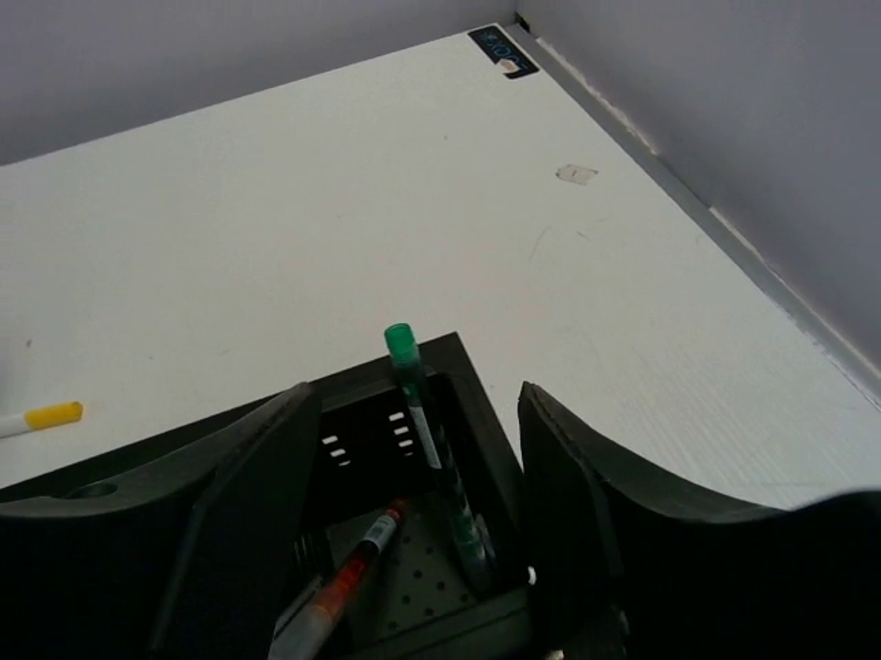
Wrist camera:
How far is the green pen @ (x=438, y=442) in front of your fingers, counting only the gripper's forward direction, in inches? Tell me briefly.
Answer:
0.5 inches forward.
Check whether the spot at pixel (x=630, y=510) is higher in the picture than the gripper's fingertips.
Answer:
No.
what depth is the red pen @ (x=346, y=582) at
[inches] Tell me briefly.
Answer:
7.1 inches or so.
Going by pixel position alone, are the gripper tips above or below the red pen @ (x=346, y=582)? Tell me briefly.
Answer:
The gripper tips appear above the red pen @ (x=346, y=582) in the photo.
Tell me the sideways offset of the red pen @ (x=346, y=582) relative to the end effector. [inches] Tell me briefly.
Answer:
1.0 inches to the left, approximately.
